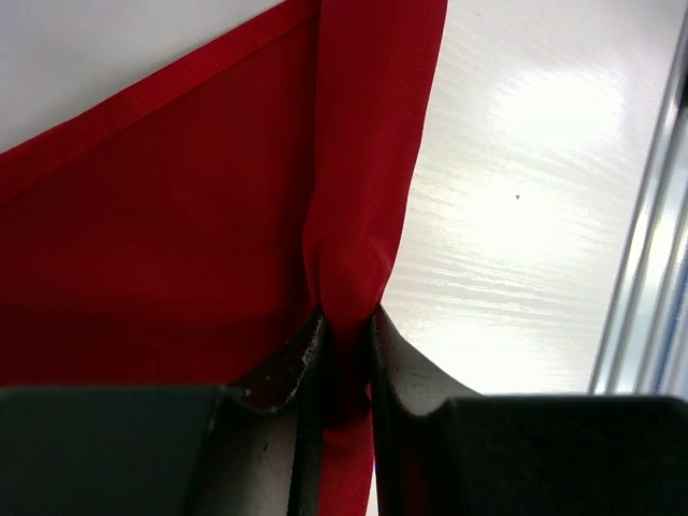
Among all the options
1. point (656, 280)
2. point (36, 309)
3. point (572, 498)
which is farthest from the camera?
point (656, 280)

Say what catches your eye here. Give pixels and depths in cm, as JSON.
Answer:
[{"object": "napkin", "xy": [366, 161], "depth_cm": 12.6}]

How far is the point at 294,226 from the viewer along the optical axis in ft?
0.464

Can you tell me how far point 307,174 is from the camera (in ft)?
0.462

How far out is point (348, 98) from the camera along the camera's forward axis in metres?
0.126

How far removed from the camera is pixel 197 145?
12.7 centimetres

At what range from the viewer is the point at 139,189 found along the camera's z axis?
12.2cm

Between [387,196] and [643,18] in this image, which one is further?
[643,18]

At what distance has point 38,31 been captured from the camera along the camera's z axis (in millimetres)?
107

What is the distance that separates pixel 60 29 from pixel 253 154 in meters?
0.058

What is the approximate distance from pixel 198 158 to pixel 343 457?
103 millimetres

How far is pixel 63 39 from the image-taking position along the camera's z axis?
110 mm

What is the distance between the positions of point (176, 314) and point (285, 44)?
0.092 m

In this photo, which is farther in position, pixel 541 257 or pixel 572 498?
pixel 541 257

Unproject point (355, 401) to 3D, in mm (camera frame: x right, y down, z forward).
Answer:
(2, 43, 126)

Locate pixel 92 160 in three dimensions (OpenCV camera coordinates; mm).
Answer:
(-71, -28, 116)

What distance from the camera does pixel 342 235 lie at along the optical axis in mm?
126

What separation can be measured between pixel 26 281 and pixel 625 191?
0.872 ft
